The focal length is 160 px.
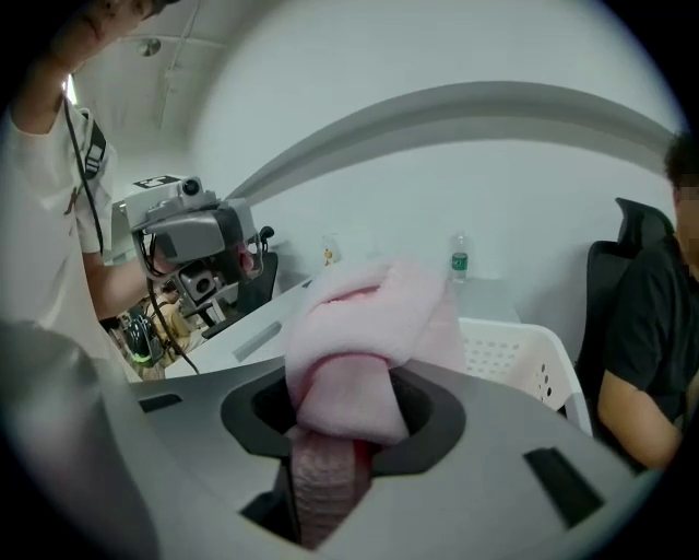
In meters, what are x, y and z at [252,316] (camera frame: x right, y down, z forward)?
(-0.439, 0.189, 0.691)

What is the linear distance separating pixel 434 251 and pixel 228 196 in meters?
1.65

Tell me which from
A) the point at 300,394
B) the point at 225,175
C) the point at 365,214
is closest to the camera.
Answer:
the point at 300,394

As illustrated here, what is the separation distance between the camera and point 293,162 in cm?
88.0

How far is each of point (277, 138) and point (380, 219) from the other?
0.71 m

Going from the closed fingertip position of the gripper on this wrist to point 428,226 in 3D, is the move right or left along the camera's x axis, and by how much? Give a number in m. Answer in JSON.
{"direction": "right", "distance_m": 0.359}

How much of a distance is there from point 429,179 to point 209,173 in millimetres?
2071

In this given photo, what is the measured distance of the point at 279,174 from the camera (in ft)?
3.23

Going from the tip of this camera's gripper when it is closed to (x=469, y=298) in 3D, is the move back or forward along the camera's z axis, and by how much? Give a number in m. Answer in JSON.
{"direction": "forward", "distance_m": 0.427}

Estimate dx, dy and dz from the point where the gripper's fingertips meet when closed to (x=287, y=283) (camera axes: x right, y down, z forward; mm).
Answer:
(-551, 23, 1374)

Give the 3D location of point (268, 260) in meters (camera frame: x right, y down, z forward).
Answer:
(-0.555, -0.103, 1.083)

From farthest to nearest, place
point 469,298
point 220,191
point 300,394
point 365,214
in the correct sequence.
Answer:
1. point 220,191
2. point 365,214
3. point 469,298
4. point 300,394

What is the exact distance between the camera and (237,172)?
3.256 feet

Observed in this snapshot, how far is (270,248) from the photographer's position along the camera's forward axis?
1.41 meters

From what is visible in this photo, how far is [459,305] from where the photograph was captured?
1.682ft

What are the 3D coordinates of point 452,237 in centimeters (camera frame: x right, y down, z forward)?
(44.5, -16.1, 62.6)

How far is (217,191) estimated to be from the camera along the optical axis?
50.92 inches

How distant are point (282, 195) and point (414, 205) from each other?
88.5cm

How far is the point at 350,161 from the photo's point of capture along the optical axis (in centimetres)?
71.6

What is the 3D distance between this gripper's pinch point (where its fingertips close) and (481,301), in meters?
0.63

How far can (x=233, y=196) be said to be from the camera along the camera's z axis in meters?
1.26

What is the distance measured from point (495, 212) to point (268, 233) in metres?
1.29

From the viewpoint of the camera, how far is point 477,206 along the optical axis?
1.705 ft

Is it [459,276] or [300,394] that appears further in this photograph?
[459,276]

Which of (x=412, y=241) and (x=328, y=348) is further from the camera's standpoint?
(x=412, y=241)

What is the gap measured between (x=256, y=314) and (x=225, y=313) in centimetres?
226.0
